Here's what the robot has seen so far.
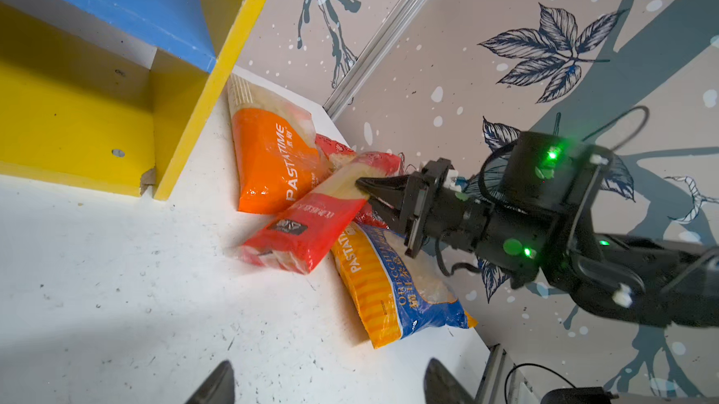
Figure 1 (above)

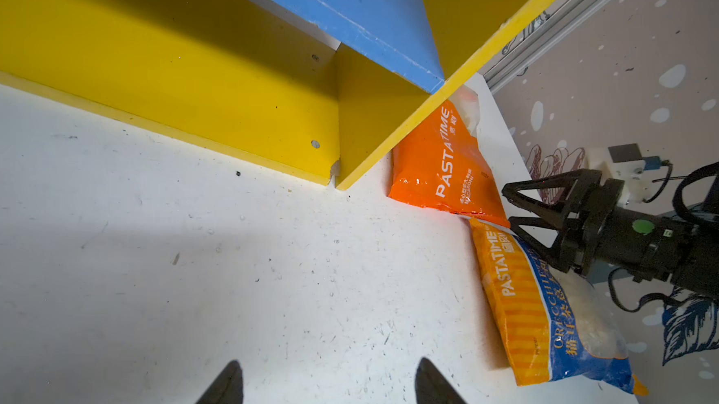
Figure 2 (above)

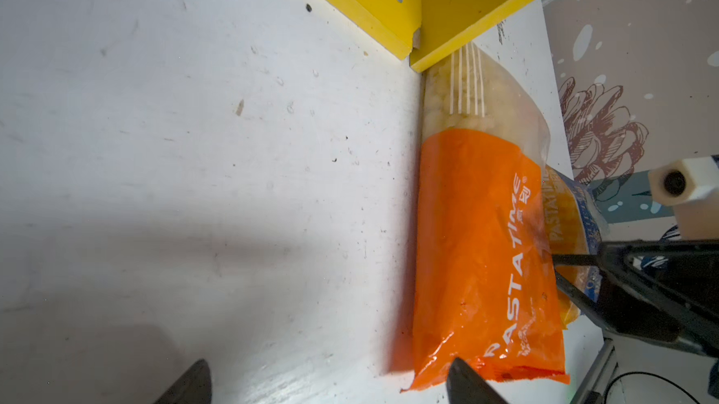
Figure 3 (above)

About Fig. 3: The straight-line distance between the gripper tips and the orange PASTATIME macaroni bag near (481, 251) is 13.0 centimeters.
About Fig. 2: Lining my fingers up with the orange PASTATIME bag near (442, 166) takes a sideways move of 14.9 centimeters right.
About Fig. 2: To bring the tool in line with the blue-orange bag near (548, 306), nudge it right.
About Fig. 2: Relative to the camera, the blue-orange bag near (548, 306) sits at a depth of 32.0 centimeters.
